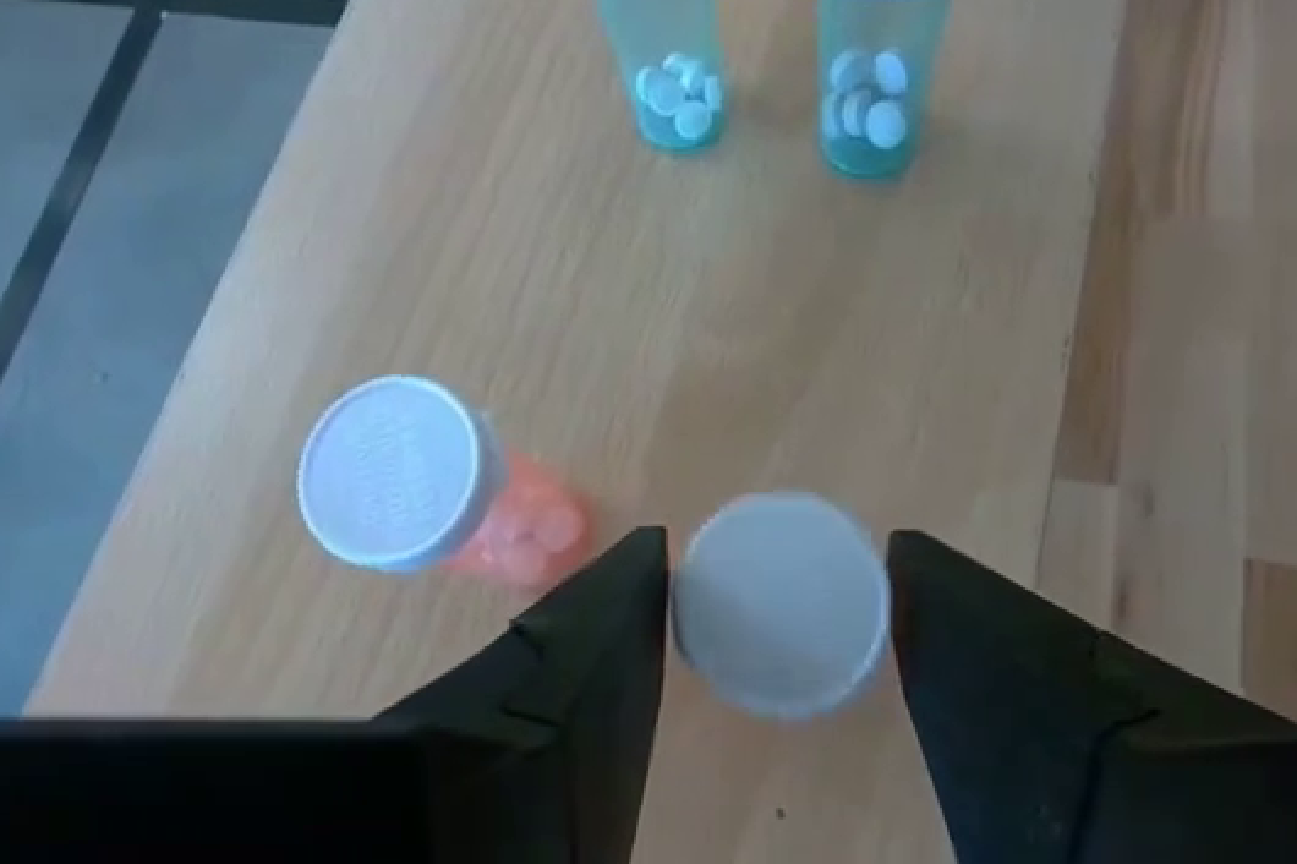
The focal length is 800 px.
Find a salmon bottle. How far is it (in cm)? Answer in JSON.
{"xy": [390, 476], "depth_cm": 10.7}
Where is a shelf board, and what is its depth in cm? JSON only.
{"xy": [911, 351], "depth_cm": 16.7}
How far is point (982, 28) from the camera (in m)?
0.19
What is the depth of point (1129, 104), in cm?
34.3
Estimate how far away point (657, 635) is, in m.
0.09
